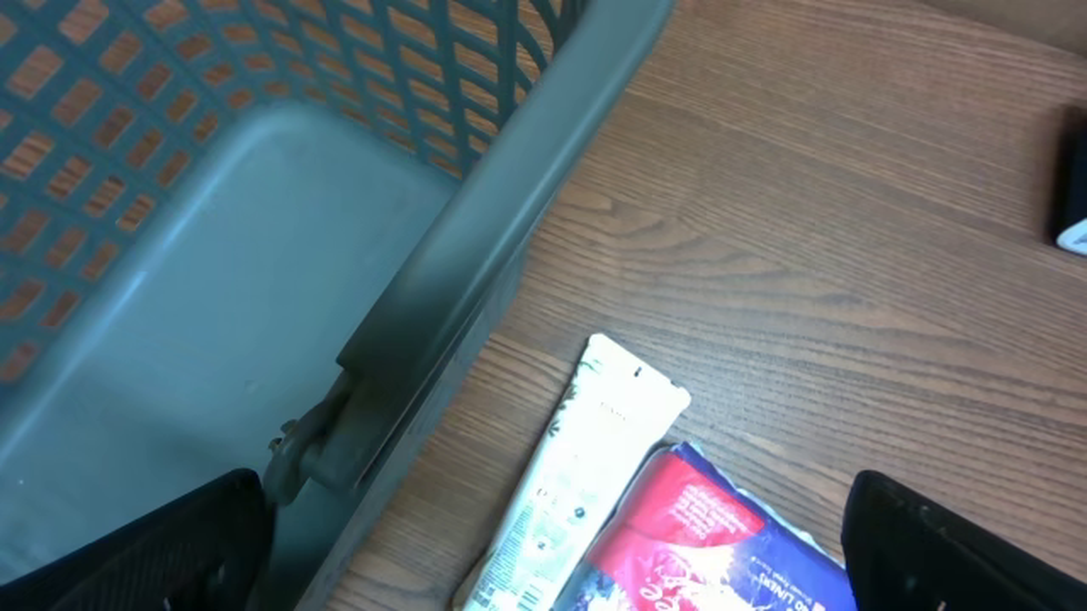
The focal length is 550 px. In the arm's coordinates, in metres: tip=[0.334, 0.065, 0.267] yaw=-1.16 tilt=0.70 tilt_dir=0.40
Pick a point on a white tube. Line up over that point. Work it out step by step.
White tube: at (569, 484)
Going straight down, the gripper lands at: (537, 459)
Offset right in the picture ≈ 0.020 m
Offset up in the picture ≈ -0.015 m
Picture right, in the arm's axes = (cos(yaw), sin(yaw)) = (cos(-1.16), sin(-1.16)) = (0.399, -0.917)
Picture up, in the arm's axes = (-sin(yaw), cos(yaw)) = (0.917, 0.399)
Move = offset right * picture right + offset up * picture up = 0.020 * (0.399, -0.917) + (-0.015) * (0.917, 0.399) = (-0.006, -0.024) m
Goal = tip + move = (0.334, 0.065) + (-0.006, -0.024) = (0.328, 0.041) m
Length of the move = sqrt((-0.006)^2 + (-0.024)^2) = 0.025 m
Lined up to begin with (within 0.02 m)? 0.025 >= 0.02, so no
